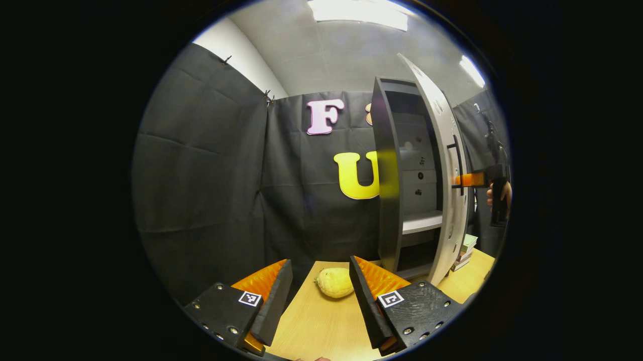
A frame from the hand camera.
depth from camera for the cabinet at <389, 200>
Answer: roughly 24 in
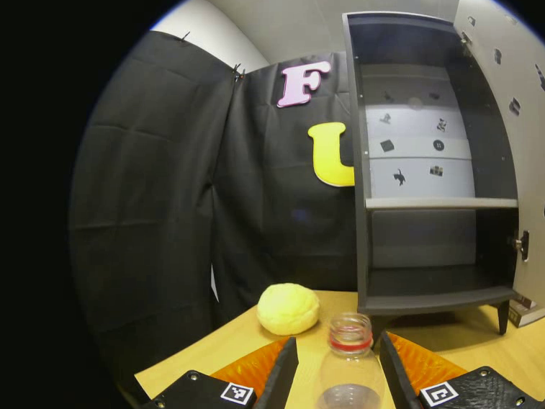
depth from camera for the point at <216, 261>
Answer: roughly 47 in
